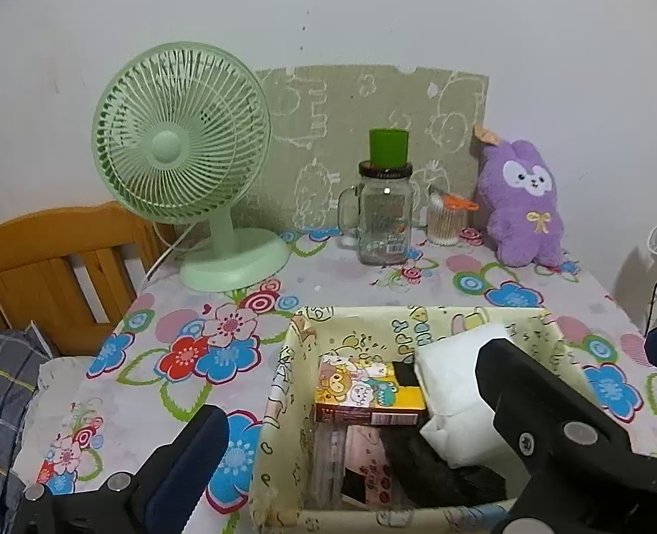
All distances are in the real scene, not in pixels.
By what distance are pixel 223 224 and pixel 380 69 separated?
33.7cm

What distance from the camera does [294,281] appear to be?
472 mm

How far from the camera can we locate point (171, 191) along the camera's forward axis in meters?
0.36

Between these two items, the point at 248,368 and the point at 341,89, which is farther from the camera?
the point at 341,89

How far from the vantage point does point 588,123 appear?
489mm

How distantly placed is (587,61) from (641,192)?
333 millimetres

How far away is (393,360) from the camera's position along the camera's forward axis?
0.832 feet

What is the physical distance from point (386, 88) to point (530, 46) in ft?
0.89

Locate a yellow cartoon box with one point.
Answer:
(368,395)

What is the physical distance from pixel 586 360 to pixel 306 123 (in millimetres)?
517

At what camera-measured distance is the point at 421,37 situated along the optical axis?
454mm

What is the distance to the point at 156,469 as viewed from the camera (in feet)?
0.23

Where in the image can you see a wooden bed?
(50, 264)

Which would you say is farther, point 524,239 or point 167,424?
point 524,239

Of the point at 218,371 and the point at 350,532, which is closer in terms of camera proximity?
the point at 350,532

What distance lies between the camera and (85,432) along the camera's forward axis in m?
0.26

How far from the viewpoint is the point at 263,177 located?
579mm

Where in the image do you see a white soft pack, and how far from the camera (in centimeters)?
(453, 395), 20.0 centimeters

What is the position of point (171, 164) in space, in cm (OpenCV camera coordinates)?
(-16.8, -11.1, 33.4)

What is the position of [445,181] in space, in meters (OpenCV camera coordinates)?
(0.199, -0.153, 0.572)

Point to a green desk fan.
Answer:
[181,156]

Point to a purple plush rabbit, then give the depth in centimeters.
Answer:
(527, 202), 45.6 centimeters

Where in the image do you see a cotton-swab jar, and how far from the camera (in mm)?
(447, 222), 519 mm
